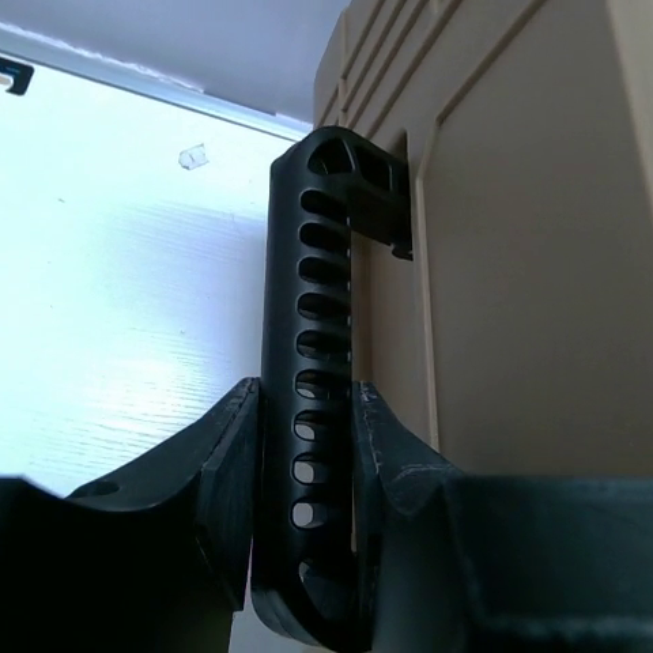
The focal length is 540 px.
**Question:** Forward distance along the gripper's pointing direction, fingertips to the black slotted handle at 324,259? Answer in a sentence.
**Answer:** In the gripper's forward direction, the gap from the tips to the black slotted handle at 324,259 measures 1.4 in.

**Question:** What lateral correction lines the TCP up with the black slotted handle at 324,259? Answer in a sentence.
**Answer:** The side-to-side move that centers the gripper on the black slotted handle at 324,259 is 0.2 in to the right.

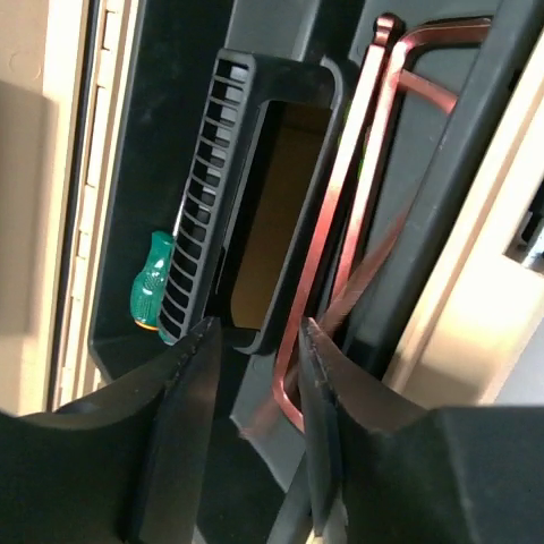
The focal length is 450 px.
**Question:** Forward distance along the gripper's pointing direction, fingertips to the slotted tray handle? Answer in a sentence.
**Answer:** In the gripper's forward direction, the gap from the tips to the slotted tray handle measures 2.3 in.

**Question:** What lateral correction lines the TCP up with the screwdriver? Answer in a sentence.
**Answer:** The side-to-side move that centers the gripper on the screwdriver is 2.8 in to the left.

